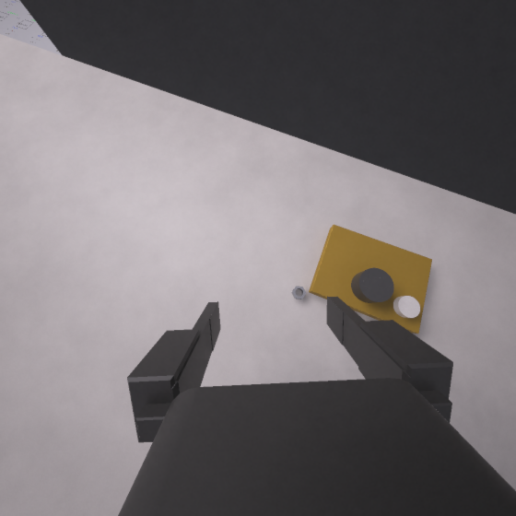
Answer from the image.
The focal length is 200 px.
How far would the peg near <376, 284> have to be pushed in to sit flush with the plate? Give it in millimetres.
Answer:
17 millimetres
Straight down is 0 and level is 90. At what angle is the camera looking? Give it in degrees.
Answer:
15°
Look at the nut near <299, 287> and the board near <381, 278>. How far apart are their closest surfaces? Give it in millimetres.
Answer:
4 millimetres
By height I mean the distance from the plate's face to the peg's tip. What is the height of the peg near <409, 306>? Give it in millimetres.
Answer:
8 millimetres
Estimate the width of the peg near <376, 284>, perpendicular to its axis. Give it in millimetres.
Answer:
32 millimetres
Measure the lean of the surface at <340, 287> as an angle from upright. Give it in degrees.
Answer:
90°
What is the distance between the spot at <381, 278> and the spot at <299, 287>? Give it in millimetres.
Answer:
78 millimetres
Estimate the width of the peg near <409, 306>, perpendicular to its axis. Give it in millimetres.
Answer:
21 millimetres
